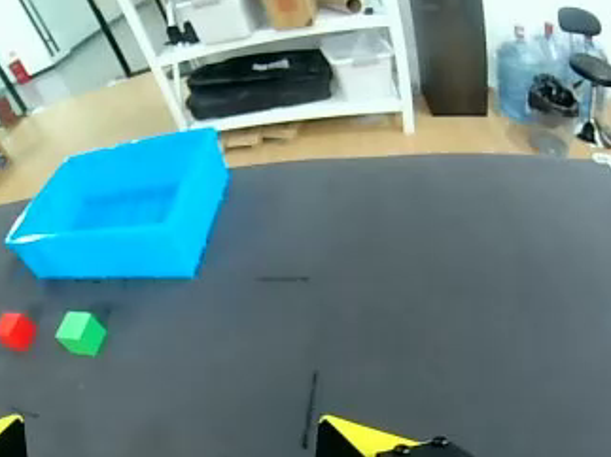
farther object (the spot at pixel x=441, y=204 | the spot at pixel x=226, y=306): The spot at pixel x=441, y=204
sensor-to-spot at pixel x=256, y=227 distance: 41 cm
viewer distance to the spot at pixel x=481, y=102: 181 cm
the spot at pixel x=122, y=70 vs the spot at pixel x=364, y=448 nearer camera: The spot at pixel x=364, y=448
